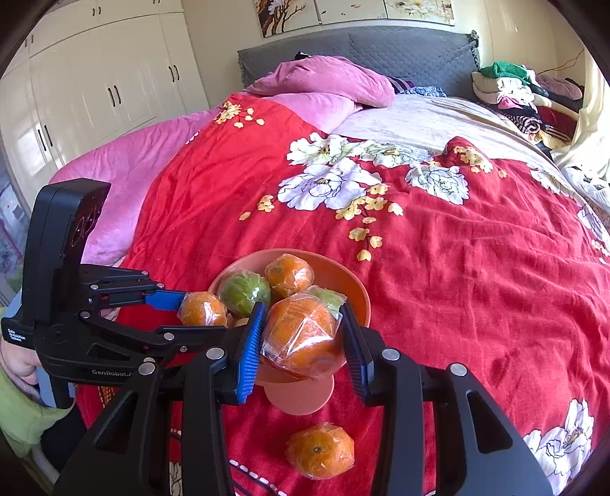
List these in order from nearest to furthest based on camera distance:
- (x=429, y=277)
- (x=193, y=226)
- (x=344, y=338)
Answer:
(x=344, y=338), (x=429, y=277), (x=193, y=226)

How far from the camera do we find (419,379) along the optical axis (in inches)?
2.43

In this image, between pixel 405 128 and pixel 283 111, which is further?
pixel 405 128

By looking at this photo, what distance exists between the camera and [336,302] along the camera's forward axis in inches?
6.69

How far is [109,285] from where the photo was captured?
5.63 inches

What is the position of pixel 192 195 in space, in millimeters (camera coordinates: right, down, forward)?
(-193, -99, 370)

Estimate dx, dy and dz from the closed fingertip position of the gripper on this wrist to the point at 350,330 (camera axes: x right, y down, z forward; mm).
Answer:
(20, -2, -33)

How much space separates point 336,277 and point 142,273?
0.184 m

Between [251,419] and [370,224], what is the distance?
0.226 meters

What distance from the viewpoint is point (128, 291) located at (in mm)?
155

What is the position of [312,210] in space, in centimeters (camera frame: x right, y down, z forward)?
(1.3, -5.4, 30.5)

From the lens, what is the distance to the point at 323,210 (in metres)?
0.299

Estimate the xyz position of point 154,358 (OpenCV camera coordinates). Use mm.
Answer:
(-86, 62, 106)

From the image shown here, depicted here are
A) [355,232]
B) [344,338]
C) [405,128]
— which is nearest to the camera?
[344,338]

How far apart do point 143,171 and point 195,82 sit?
8.488ft

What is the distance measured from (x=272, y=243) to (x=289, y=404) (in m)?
0.181

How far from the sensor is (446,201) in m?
0.264

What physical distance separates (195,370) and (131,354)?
0.212 ft

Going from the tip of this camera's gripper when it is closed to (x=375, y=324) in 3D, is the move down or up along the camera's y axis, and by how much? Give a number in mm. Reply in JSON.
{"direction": "down", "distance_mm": 22}

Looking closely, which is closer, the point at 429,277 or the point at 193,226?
the point at 429,277

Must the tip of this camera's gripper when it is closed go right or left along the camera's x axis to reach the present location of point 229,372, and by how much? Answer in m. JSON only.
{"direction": "left", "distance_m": 0.027}

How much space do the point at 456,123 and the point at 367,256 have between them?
766 mm

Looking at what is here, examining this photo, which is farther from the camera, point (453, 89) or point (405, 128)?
point (453, 89)

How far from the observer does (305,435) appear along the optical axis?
0.110m

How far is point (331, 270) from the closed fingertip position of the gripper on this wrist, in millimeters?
91

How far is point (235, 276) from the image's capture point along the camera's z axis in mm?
205

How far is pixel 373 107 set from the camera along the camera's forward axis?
0.870 meters
